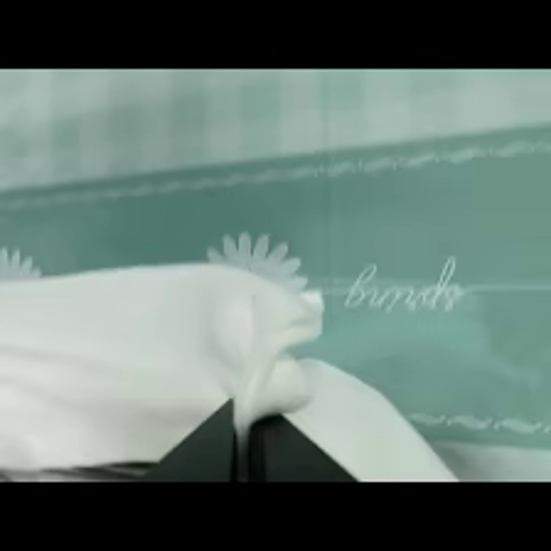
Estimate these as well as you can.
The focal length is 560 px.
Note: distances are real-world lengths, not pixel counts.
The vector from point 443,291 to point 515,153 has a length of 0.123 m.
From where the picture was taken, point 161,175 is about 0.589 m away.
distance from point 483,225 to point 525,441 is roughly 0.174 m
The estimated depth of point 483,225 from the camera is 0.460 m.
Point 161,175 and point 399,183 are 0.243 m apart.
Between point 291,166 and point 515,153, the greater distance from the camera belongs to point 291,166.
